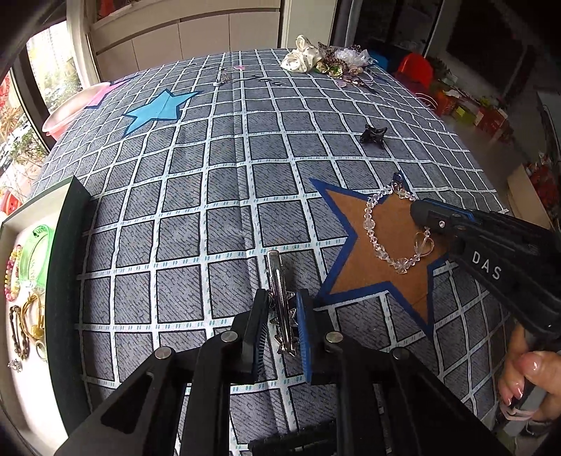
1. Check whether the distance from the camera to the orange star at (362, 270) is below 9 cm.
No
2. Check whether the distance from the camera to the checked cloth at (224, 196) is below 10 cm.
No
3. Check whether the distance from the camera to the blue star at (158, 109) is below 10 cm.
No
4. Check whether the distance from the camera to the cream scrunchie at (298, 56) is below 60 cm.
Yes
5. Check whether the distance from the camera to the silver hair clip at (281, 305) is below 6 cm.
No
